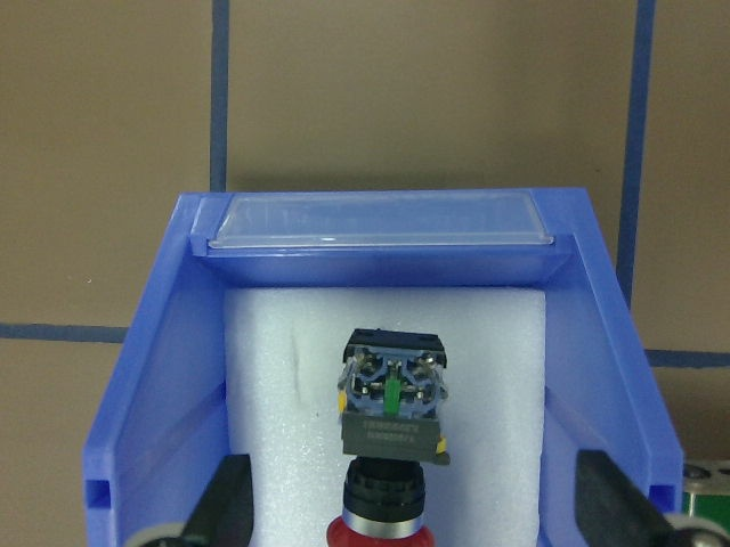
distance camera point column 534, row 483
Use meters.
I'd estimate 0.287 meters.
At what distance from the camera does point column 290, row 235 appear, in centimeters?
It's about 24.4 centimeters away.
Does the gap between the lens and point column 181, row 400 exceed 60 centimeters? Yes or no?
no
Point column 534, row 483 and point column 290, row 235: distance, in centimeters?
roughly 18.7 centimeters
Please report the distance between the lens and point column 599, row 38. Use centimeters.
That's 29.4 centimeters.
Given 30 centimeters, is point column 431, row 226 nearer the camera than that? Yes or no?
yes
